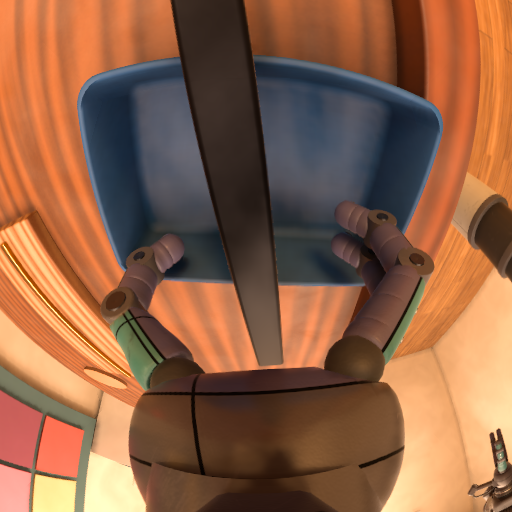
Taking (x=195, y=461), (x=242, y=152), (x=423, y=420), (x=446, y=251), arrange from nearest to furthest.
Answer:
(x=195, y=461), (x=242, y=152), (x=446, y=251), (x=423, y=420)

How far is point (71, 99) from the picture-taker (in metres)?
0.07

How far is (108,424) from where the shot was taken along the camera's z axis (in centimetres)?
89.1

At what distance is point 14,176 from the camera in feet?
0.30

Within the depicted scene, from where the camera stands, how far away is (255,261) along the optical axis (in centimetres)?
7.2

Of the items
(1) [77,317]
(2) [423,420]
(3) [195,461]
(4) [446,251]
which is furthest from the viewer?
(2) [423,420]

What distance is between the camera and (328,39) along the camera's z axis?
0.213ft

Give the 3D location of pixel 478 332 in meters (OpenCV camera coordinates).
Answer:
(2.347, 0.807, 1.476)

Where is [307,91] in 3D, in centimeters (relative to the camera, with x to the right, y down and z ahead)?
(2.3, -7.3, 8.1)

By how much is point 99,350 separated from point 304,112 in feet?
1.05

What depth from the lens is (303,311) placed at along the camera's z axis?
0.19 metres

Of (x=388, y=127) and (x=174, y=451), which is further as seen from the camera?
(x=388, y=127)

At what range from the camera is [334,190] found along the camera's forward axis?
0.373 feet

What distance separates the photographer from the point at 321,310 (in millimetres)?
189

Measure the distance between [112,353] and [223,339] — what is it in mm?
154

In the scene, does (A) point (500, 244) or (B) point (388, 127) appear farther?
(A) point (500, 244)

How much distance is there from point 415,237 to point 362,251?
0.192ft

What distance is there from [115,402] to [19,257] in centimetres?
142.5

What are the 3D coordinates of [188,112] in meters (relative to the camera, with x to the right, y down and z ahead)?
(-0.031, -0.065, 0.086)

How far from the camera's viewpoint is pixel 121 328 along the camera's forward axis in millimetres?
53

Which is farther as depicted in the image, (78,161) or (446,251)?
(446,251)

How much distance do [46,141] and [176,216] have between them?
0.10m

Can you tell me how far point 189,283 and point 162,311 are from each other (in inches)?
2.01
